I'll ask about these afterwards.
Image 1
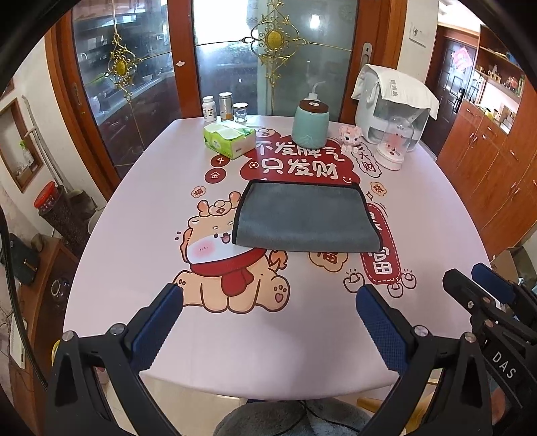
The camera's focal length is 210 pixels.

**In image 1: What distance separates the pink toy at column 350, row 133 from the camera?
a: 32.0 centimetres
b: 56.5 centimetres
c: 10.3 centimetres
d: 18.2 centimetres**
b: 56.5 centimetres

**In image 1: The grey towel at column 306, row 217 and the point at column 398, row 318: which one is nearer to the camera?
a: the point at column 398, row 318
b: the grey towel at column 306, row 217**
a: the point at column 398, row 318

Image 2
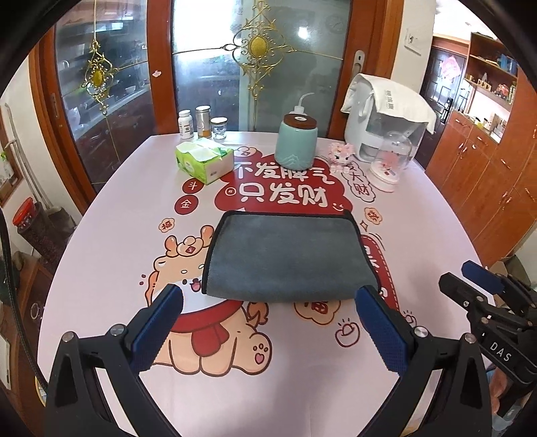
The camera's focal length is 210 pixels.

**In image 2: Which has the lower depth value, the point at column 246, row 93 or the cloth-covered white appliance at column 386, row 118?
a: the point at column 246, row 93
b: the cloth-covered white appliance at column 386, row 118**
b: the cloth-covered white appliance at column 386, row 118

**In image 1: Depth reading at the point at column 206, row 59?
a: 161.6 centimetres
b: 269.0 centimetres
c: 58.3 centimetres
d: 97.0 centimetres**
c: 58.3 centimetres

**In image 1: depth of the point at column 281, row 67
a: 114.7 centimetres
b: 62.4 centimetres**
b: 62.4 centimetres

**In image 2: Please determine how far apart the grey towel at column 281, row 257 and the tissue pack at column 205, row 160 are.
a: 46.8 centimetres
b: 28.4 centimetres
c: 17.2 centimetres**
b: 28.4 centimetres

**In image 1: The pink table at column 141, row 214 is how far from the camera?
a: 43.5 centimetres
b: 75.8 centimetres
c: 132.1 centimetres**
a: 43.5 centimetres

